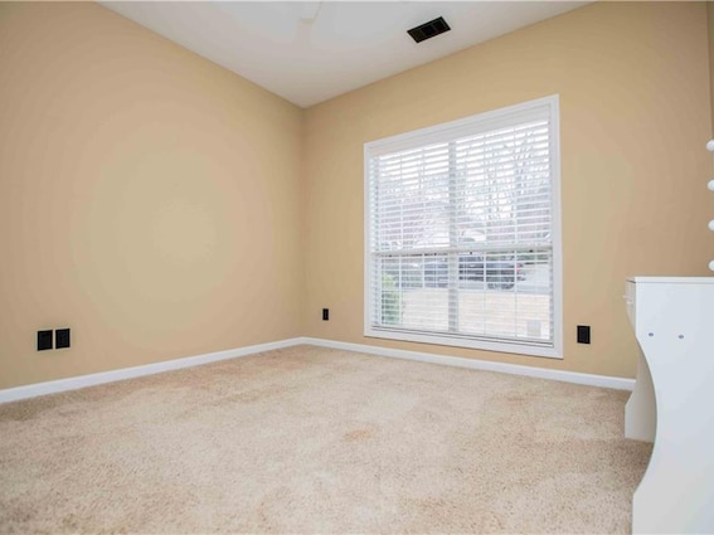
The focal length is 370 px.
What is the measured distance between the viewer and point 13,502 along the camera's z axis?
1.03 metres

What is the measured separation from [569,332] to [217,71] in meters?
3.23

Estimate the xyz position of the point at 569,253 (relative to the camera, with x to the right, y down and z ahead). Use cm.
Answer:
(136, -9, 244)

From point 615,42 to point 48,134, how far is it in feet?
11.1

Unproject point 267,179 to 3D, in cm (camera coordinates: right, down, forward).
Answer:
(-83, -81, 339)

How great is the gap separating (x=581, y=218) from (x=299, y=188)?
2.45 meters

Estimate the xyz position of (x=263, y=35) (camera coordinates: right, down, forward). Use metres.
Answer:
(-0.67, -1.64, 2.62)

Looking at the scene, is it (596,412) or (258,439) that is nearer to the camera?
(258,439)

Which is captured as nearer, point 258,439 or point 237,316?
point 258,439

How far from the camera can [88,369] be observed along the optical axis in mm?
2201

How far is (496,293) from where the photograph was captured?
2740 millimetres

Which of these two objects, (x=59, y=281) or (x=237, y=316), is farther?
(x=237, y=316)

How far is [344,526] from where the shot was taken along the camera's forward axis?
97cm

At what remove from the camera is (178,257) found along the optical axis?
2.68 m

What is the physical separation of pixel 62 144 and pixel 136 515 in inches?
83.1

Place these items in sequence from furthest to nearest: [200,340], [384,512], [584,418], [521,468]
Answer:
1. [200,340]
2. [584,418]
3. [521,468]
4. [384,512]

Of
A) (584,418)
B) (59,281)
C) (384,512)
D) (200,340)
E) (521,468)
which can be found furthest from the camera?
(200,340)

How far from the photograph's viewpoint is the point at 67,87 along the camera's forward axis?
2.13 meters

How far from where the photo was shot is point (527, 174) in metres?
2.62

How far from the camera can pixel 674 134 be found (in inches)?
85.7

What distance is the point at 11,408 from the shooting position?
1781 millimetres

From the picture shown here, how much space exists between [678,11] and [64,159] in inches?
142

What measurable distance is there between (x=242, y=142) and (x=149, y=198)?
98 centimetres
